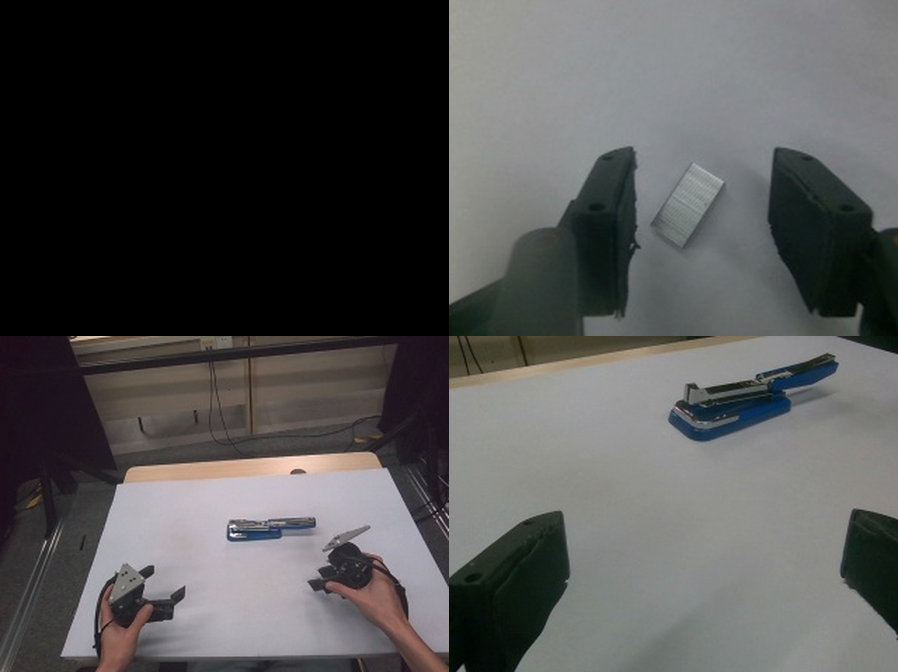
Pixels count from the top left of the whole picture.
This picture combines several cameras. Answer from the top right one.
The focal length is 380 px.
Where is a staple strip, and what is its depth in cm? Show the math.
Location: (689, 204)
Endpoints: (665, 240), (708, 171)
Span in the image = sqrt((708 - 665)^2 + (240 - 171)^2) = 81 px
True span: about 2.6 cm
Distance from the camera = focal length * true span / span in the image = 380 * 2.6 / 81 = 12.2 cm
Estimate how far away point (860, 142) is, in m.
0.122
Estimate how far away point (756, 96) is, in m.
0.131
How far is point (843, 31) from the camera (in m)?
0.132
